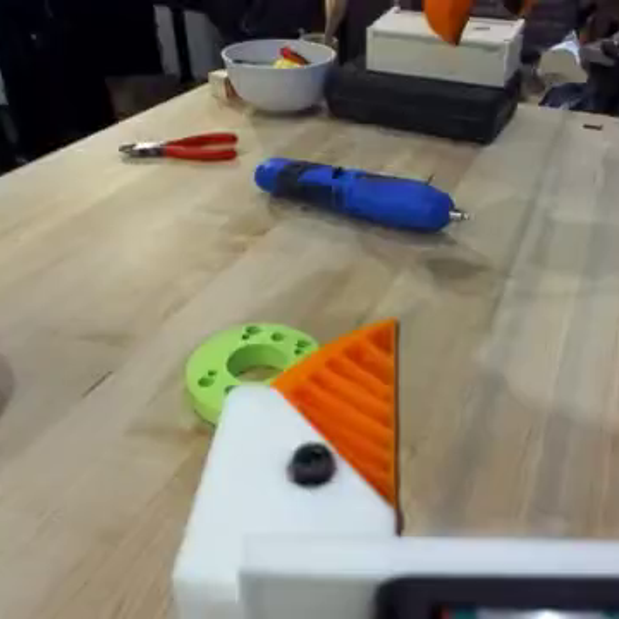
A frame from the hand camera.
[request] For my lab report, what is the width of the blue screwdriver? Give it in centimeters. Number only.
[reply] 4.0
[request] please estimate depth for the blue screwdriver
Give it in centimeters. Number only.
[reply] 56.8
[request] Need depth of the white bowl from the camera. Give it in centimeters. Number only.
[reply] 80.0
